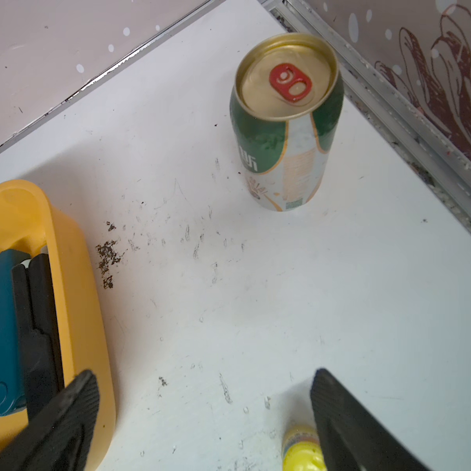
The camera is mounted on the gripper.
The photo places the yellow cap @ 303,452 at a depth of 162 millimetres.
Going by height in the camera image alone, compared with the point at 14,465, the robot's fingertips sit higher.
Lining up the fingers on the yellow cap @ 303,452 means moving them 60 millimetres to the right and 97 millimetres down.
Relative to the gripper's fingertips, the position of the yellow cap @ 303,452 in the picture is lower.
